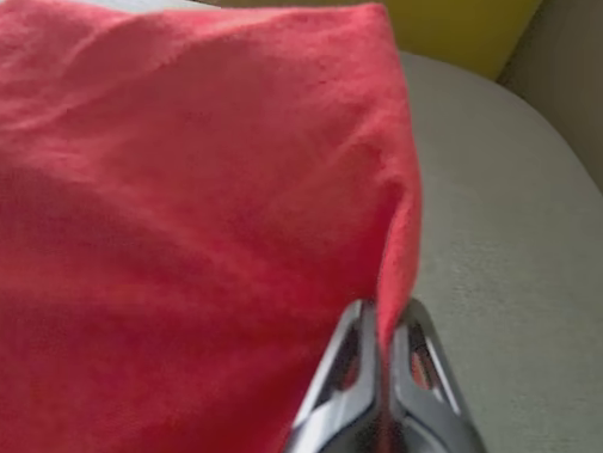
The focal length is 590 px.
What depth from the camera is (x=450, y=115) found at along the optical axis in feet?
1.301

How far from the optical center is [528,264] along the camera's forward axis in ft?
1.003

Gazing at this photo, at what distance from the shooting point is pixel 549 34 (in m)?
0.443

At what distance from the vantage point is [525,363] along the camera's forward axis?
0.257 meters

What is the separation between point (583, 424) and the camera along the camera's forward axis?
24.5cm

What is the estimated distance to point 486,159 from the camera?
0.370 metres

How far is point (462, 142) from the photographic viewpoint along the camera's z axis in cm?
37.4
